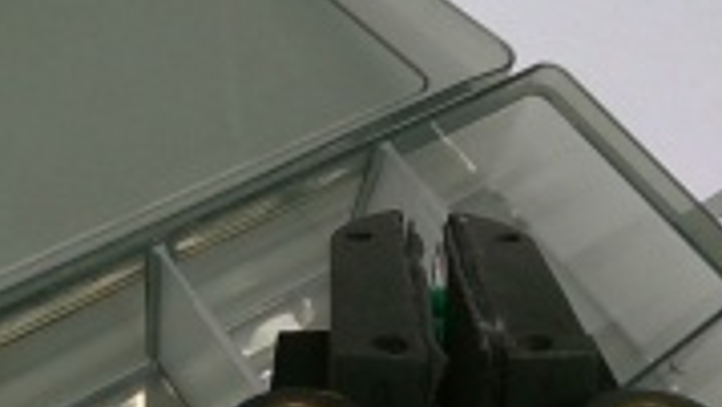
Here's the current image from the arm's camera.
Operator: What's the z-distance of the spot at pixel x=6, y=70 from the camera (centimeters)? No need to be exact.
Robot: 21 centimeters
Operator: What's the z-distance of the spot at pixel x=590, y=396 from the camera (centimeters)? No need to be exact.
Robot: 8 centimeters
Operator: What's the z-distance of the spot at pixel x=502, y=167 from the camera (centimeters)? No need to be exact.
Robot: 22 centimeters
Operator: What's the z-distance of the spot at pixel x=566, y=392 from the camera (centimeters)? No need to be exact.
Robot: 8 centimeters
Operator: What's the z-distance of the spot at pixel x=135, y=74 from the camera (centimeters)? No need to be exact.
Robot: 22 centimeters
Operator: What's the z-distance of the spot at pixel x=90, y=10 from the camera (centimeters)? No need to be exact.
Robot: 23 centimeters
